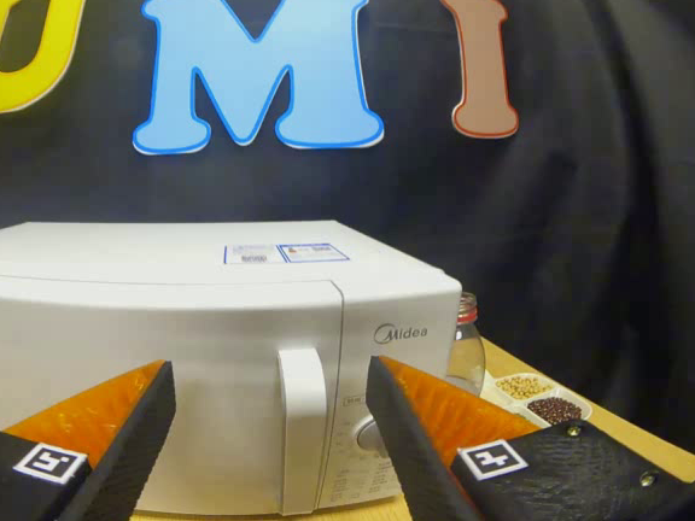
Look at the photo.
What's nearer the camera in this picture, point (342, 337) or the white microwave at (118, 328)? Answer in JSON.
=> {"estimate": "white microwave at (118, 328)"}
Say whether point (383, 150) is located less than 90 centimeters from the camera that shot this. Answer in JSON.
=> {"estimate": true}
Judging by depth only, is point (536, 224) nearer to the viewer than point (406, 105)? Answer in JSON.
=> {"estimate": false}
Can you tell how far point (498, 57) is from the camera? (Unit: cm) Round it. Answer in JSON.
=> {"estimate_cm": 55}
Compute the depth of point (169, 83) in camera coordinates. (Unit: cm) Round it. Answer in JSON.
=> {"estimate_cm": 45}
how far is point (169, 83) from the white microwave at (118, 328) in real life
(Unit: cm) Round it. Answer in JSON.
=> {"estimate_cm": 44}
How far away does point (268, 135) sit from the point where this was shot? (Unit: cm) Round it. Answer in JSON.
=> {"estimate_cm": 49}
